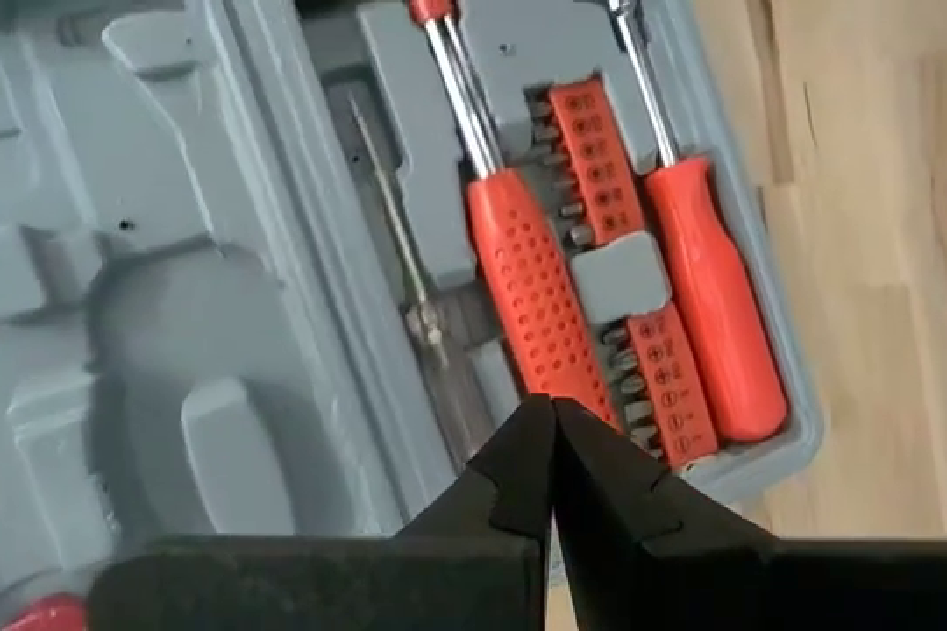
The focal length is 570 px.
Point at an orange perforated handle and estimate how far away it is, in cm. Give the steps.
Location: (514, 239)
Edge pixels: (500, 317), (573, 292)
Apparent span = sqrt((573 - 500)**2 + (317 - 292)**2) = 77 px
Real span ~ 2.3 cm
Depth = focal length * real span / apparent span = 570 * 2.3 / 77 = 17.0 cm
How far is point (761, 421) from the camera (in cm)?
17.9
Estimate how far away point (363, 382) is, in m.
0.154
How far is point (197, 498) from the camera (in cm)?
15.2
